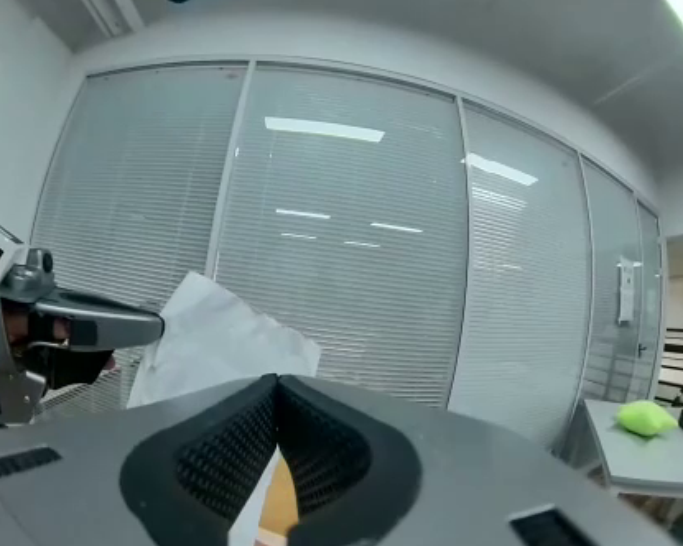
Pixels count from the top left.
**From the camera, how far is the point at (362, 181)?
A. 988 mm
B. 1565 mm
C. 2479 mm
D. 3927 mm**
A

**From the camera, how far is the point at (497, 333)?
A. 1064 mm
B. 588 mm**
A

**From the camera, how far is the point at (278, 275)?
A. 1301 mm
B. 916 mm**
B

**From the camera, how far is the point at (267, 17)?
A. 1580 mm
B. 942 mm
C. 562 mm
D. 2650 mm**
B

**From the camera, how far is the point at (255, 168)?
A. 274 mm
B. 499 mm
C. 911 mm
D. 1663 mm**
C

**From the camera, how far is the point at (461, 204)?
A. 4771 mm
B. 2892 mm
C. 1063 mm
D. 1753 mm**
C

